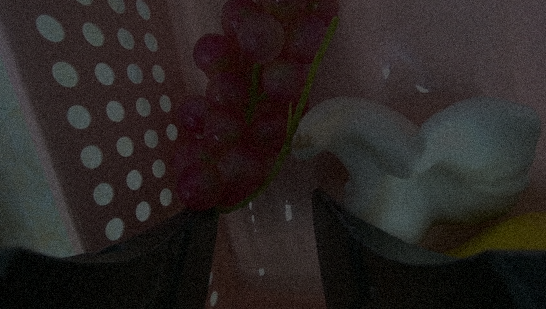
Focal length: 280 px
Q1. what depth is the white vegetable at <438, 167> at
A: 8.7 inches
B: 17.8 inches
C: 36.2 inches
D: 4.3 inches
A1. D

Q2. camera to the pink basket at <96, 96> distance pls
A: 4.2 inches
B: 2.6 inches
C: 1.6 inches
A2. A

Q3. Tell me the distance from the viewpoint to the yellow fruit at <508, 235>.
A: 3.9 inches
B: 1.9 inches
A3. A

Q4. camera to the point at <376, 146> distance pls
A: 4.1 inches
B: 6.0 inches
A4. A

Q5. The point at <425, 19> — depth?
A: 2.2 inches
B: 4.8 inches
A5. B

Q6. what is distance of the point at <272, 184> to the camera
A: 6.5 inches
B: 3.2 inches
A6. A

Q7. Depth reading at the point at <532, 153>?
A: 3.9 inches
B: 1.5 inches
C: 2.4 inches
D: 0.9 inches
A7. A

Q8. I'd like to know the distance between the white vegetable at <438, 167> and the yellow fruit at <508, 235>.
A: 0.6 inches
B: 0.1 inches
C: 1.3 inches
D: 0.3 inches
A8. C

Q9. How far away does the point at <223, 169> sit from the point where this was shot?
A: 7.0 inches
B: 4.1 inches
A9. B

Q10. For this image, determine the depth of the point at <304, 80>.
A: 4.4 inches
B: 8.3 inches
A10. A

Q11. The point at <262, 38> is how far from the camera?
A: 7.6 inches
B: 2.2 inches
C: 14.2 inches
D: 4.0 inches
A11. D

